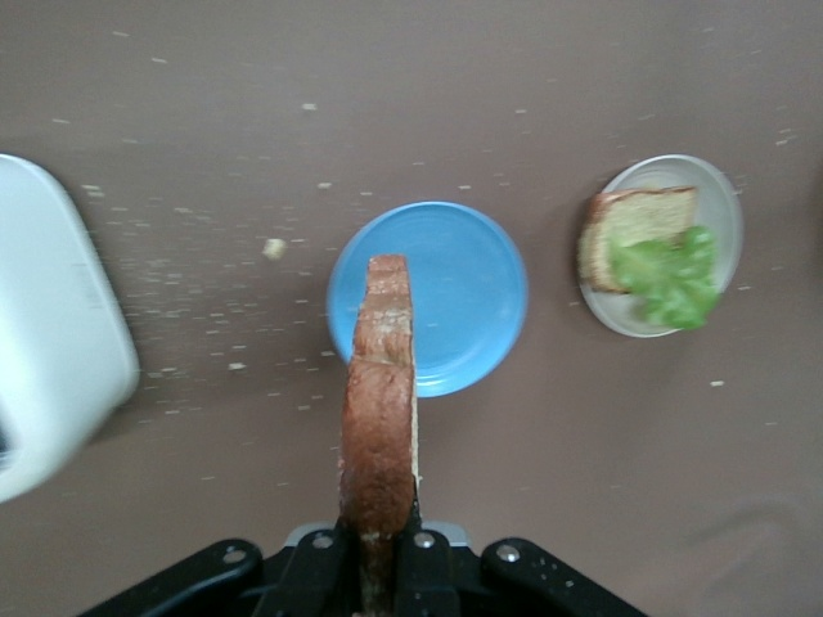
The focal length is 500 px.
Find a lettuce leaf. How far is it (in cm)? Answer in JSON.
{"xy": [666, 273], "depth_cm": 51.7}
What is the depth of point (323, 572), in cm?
10.2
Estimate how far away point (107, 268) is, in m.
0.438
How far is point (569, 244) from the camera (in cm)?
53.5
